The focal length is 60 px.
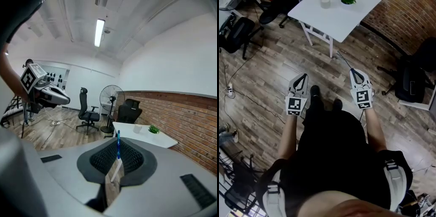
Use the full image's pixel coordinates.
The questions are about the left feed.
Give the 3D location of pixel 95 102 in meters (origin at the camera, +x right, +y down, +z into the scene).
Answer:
(-0.648, -0.295, 3.117)

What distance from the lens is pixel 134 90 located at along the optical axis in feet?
5.402

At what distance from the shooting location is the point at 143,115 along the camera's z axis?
4.431 feet

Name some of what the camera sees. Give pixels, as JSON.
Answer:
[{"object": "star stick", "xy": [118, 145]}, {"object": "standing fan", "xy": [111, 95]}]

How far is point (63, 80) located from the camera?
11.257 feet

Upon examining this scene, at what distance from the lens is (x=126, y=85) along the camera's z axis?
7.061ft

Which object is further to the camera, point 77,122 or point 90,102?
point 90,102

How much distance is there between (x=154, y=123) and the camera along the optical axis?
1028 millimetres

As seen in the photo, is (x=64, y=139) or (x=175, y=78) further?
(x=64, y=139)

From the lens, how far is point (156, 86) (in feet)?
3.093

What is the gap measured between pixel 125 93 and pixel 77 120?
2041 millimetres

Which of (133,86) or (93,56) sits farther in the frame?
(93,56)

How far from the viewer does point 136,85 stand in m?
1.595

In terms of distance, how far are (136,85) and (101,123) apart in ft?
5.923

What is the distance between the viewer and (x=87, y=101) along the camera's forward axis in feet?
9.990

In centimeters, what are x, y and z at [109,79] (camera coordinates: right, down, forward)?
(2.6, -146.8, 304.8)

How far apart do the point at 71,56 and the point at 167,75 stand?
3767mm

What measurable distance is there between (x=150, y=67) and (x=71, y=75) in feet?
10.267
